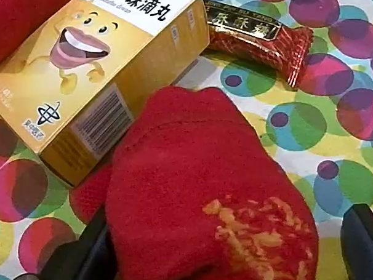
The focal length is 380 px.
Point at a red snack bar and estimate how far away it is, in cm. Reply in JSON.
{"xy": [254, 32], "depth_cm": 16.7}
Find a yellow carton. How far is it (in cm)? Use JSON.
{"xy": [94, 69], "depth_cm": 12.6}
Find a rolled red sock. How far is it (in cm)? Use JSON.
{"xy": [211, 217], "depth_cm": 7.8}
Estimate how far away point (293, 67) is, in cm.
16.8
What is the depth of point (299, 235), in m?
0.080
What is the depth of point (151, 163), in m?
0.094
